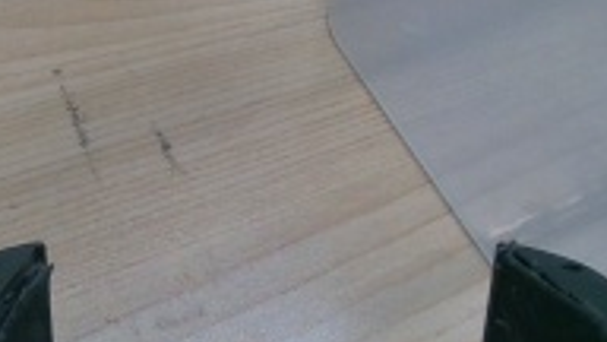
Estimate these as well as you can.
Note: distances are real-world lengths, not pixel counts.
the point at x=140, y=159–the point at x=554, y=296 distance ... 12.8 centimetres.
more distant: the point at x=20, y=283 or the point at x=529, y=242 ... The point at x=529, y=242.
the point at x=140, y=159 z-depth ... 19.0 centimetres.
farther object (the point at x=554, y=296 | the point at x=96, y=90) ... The point at x=96, y=90.
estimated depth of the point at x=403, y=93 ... 20.1 centimetres.
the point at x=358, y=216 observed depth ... 19.2 centimetres.
